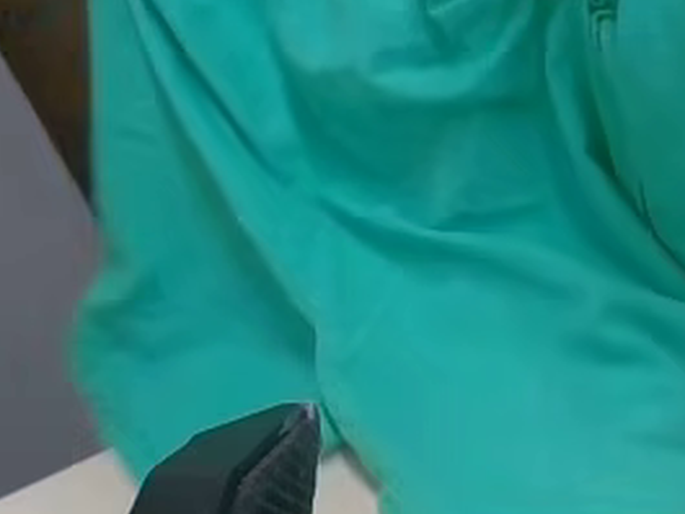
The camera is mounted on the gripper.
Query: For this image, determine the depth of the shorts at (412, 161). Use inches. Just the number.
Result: 17.9
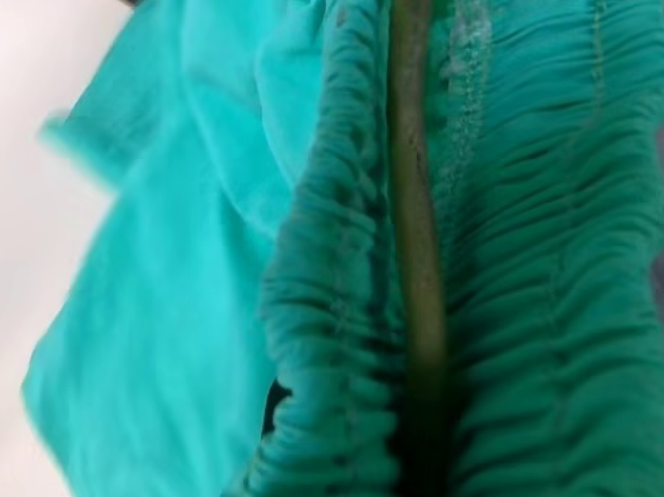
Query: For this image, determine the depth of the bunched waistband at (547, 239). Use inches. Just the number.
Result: 3.3
